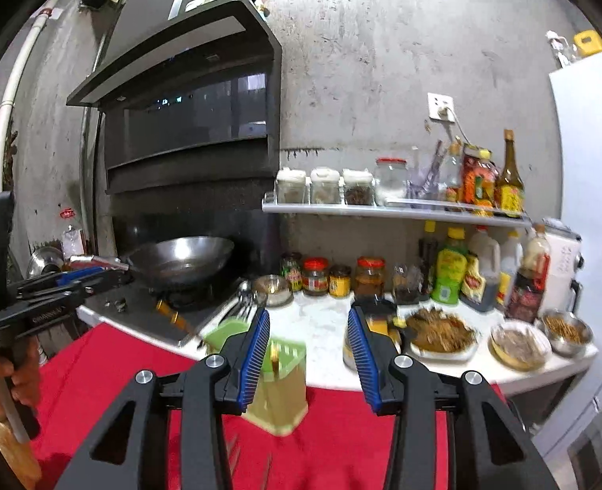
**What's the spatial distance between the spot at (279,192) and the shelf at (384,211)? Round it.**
29 centimetres

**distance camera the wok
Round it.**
81 centimetres

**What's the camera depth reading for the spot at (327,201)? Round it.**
66 centimetres

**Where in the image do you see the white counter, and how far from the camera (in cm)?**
(324,320), 63 centimetres

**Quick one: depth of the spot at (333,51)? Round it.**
62 centimetres

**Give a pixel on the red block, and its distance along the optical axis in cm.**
No red block in view, so I can't say.

